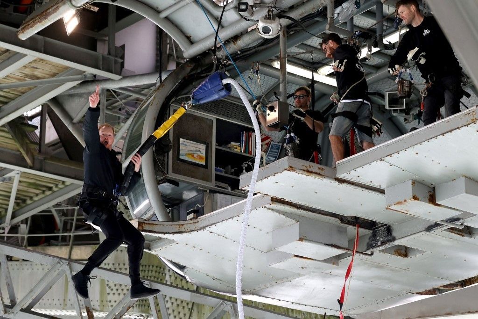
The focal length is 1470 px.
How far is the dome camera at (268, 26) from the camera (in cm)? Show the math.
Edges: (256, 27), (281, 27)
True size ≈ 28.6 cm
Size in pixels = 281 − 256 = 25 px
Distance from the camera = focal length × true size ÷ size in pixels = 1470 × 28.6 ÷ 25 = 1681.7 cm
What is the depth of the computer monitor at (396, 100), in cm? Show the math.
Edges: (384, 100), (405, 100)
True size ≈ 31.3 cm
Size in pixels = 405 − 384 = 21 px
Distance from the camera = focal length × true size ÷ size in pixels = 1470 × 31.3 ÷ 21 = 2191.0 cm
